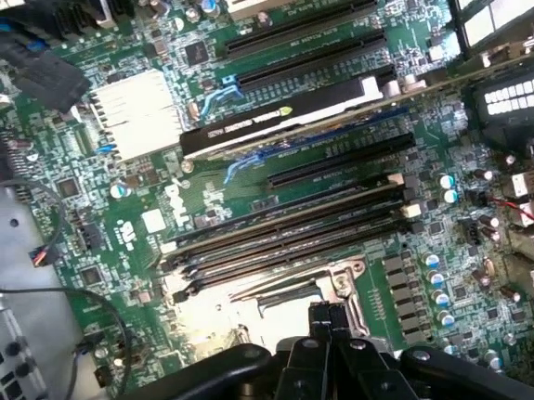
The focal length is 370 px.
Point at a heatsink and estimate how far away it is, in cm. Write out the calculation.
Location: (135, 109)
Opposite edges: (124, 80), (150, 152)
Span in pixels = sqrt((150 - 124)**2 + (152 - 80)**2) = 77 px
Real span ~ 4.5 cm
Depth = focal length * real span / span in pixels = 370 * 4.5 / 77 = 21.6 cm
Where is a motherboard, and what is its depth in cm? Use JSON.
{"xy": [219, 218], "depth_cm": 23.3}
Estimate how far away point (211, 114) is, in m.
0.224
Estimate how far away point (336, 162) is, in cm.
21.8
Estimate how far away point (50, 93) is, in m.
0.166
